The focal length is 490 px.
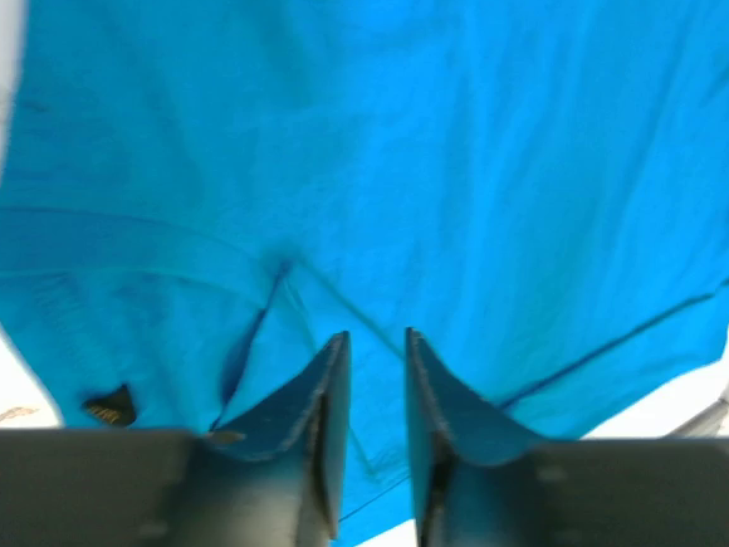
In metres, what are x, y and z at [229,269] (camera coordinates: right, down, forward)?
(-0.051, -0.001, 0.187)

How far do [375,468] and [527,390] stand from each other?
133 mm

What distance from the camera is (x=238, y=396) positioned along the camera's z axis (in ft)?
0.692

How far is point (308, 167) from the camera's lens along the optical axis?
0.613ft

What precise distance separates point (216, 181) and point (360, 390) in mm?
132

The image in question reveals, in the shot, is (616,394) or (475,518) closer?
(475,518)

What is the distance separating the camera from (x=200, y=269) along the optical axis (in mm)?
180

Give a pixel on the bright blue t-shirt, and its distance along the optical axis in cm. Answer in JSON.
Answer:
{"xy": [474, 165], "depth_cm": 23.1}

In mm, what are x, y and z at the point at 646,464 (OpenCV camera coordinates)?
(19, 13, 32)

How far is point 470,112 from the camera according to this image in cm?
21.7

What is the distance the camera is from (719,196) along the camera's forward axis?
392 millimetres

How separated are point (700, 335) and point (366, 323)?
43.2 centimetres

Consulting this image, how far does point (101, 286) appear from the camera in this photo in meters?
0.164

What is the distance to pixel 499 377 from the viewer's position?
324mm

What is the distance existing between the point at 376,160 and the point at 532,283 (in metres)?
0.147

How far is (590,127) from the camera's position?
10.47 inches

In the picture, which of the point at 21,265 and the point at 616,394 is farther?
the point at 616,394

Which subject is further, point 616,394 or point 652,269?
point 616,394
